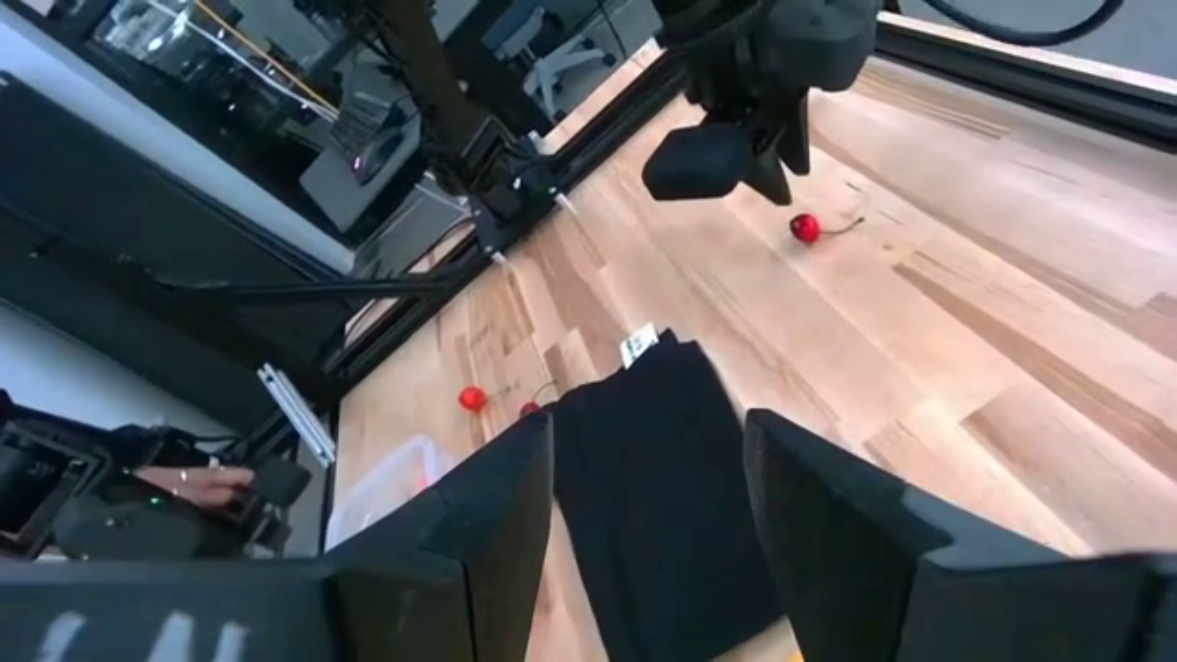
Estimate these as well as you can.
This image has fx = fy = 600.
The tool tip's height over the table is 260mm.
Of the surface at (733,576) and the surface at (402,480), the surface at (733,576) is lower.
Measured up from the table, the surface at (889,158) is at 0mm.
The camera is 342mm above the table.
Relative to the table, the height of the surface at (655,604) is 15mm.
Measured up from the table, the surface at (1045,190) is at 0mm.
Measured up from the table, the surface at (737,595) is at 17mm.
